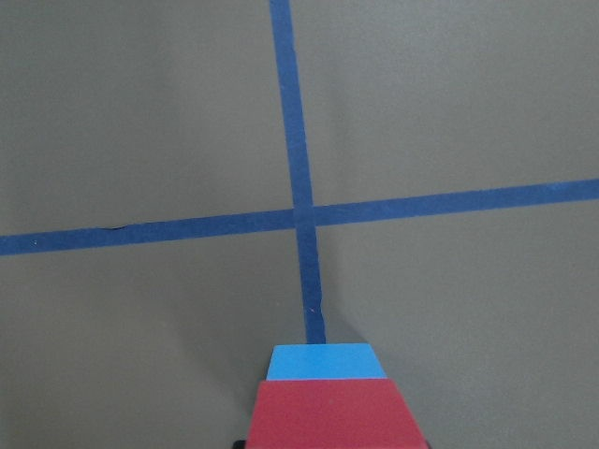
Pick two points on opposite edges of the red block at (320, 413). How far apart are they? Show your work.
True span ≈ 5.1 cm
Edges: (254, 413), (411, 413)
Span in pixels = 411 - 254 = 157 px
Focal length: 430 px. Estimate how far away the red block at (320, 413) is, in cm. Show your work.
Depth = focal length · true span / span in pixels = 430 · 5.1 / 157 = 14.0 cm
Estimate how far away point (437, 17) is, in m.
0.216
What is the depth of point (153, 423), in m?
0.224
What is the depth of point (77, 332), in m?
0.223
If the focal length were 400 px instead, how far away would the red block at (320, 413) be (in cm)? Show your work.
Depth = focal length · true span / span in pixels = 400 · 5.1 / 157 = 13.0 cm
